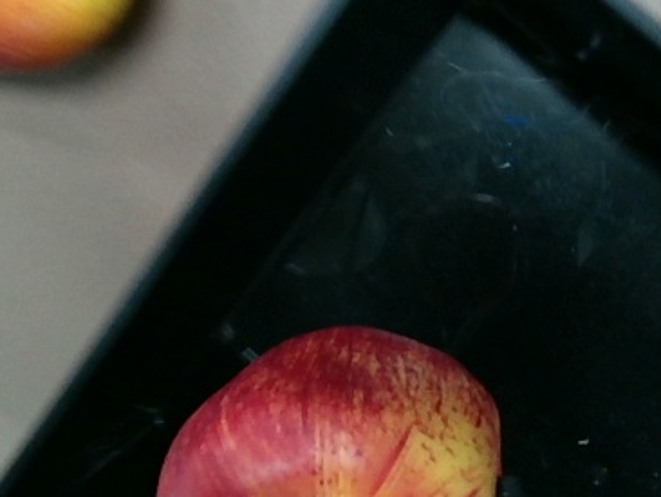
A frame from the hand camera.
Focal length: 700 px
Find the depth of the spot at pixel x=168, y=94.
27.5 centimetres
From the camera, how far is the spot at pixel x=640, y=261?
24.0 centimetres
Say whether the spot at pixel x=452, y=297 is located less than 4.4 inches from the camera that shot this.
no
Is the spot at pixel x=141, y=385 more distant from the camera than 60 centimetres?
no
